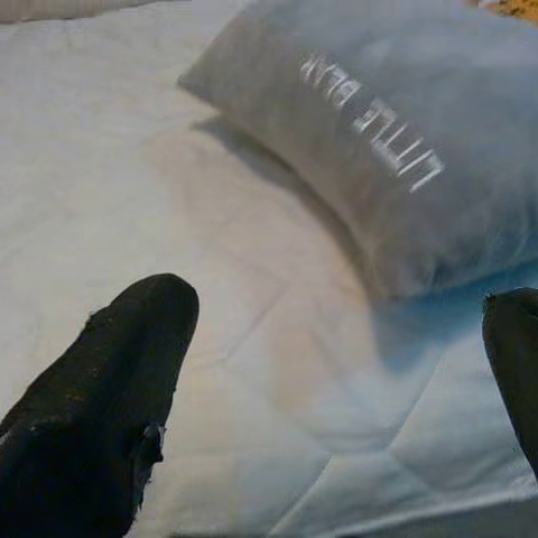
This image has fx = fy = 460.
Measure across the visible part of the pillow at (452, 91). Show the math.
True size ≈ 18.2 cm
Endpoints: (333, 208), (523, 23)
Apparent size = √((523 - 333)² + (208 - 23)²) = 265 px
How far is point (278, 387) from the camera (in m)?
0.297
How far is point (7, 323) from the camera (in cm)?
33.3
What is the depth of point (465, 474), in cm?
30.1
